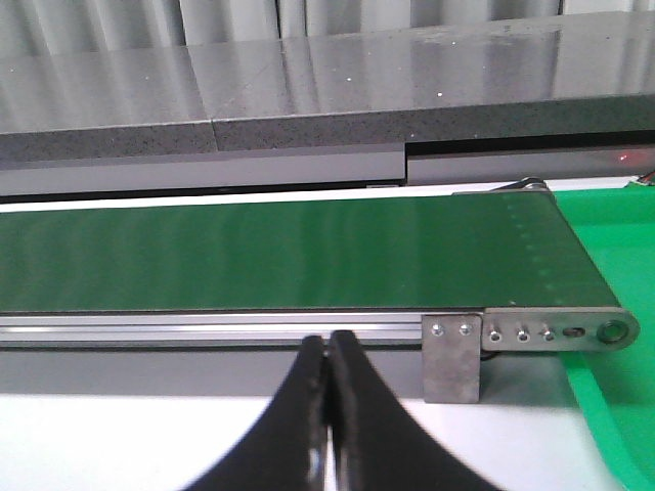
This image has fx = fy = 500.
If the gripper slid straight sideways into the metal bracket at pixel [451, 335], which side of the metal bracket, as the camera sees it, would take the hit, right or left?
Left.
The metal bracket sits toward which compass direction, east or west, if this photo was taken with the camera level and looking north?
East.
